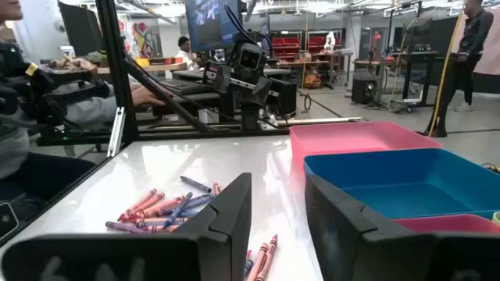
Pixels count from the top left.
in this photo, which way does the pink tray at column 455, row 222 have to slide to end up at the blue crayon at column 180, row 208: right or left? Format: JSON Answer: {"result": "left"}
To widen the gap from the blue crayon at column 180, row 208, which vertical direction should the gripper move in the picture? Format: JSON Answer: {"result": "up"}
